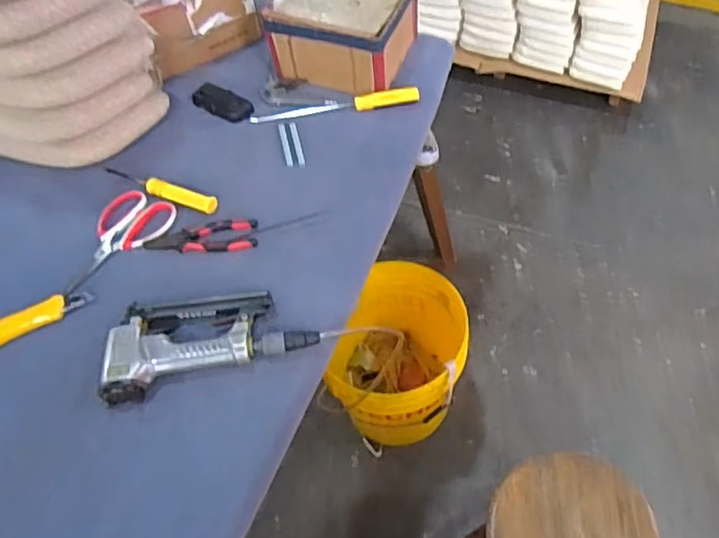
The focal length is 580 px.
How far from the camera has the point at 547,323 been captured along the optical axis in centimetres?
161.5

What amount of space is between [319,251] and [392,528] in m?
0.83

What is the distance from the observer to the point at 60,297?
0.87 m

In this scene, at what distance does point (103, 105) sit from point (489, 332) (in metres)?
1.09

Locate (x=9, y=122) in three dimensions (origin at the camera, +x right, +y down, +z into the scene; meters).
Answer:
(-0.480, -0.208, 0.921)

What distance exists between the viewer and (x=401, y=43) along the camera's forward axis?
1.12 meters

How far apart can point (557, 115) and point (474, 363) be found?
1112 millimetres

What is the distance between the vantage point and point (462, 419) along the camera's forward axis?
147.5cm

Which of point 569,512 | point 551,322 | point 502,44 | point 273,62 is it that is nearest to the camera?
point 569,512

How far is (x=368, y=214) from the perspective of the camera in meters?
0.93

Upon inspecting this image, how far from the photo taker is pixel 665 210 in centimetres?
177.2

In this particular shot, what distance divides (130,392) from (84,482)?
0.11 metres

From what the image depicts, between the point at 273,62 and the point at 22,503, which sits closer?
the point at 22,503

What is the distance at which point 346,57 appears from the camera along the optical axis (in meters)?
1.02

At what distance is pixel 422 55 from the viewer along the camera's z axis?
1130 mm

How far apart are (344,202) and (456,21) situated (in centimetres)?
146.2

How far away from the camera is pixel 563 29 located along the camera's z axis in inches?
76.92

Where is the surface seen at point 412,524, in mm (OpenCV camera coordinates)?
(134, 610, 1393)

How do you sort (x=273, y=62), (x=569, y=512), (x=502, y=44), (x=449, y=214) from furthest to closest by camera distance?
(x=502, y=44), (x=449, y=214), (x=273, y=62), (x=569, y=512)

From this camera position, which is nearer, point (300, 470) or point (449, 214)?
point (300, 470)

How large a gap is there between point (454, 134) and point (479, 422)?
1066 mm

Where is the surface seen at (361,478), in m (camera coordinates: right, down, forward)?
(0.015, 0.512, 1.447)

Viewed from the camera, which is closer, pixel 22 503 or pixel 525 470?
pixel 22 503
